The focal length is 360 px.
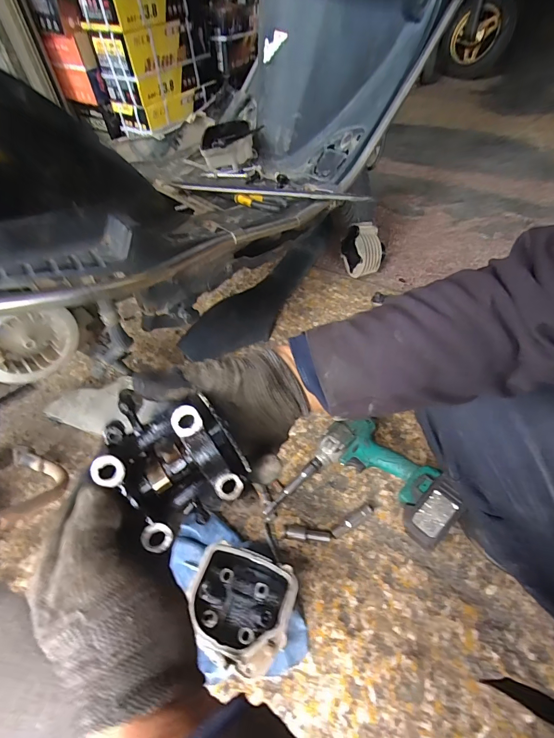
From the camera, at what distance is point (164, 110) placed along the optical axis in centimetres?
143.0

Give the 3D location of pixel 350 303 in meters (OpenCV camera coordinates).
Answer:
(0.196, -0.173, 0.968)

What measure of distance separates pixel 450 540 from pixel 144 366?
2.340ft

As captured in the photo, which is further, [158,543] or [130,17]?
[130,17]

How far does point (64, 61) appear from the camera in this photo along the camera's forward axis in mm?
1349

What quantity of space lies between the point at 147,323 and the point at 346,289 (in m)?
0.596

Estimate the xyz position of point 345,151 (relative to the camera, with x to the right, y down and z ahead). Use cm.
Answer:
(14.3, -45.7, 76.3)

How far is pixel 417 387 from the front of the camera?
0.290 meters

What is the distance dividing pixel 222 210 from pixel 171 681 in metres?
0.664

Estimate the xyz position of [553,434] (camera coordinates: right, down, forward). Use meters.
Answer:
(0.241, 0.057, 0.318)

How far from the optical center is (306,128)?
754 millimetres

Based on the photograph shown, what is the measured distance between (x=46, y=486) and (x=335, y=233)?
3.133 ft

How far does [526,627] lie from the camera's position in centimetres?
51.5

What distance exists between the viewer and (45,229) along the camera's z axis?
39.4 cm

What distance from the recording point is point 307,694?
0.476 m

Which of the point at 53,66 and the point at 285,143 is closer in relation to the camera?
the point at 285,143

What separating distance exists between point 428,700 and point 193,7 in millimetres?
2080

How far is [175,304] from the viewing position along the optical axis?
1.952ft

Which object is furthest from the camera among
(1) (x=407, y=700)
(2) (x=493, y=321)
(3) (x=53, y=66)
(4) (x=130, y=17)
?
(3) (x=53, y=66)

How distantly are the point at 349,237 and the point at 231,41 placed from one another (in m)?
1.238

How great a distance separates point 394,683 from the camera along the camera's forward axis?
0.479 meters

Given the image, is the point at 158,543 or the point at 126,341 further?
the point at 126,341

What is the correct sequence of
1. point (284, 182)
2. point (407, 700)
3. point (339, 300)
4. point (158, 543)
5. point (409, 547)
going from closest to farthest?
point (158, 543), point (407, 700), point (409, 547), point (284, 182), point (339, 300)
